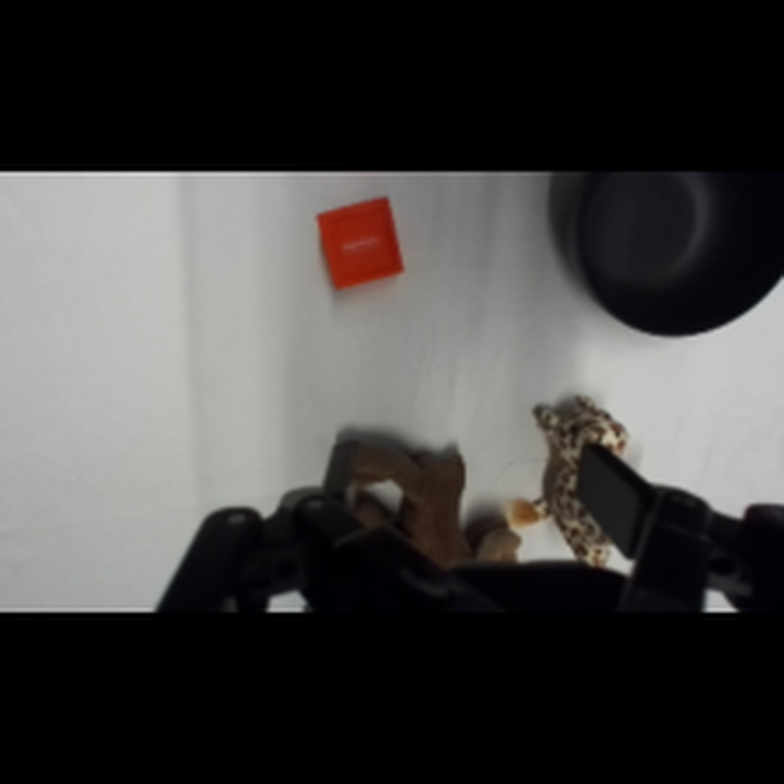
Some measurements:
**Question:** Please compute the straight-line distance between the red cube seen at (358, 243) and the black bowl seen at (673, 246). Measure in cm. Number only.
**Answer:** 27.7

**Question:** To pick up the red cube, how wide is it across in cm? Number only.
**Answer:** 5.5

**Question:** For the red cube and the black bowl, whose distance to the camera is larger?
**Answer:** black bowl

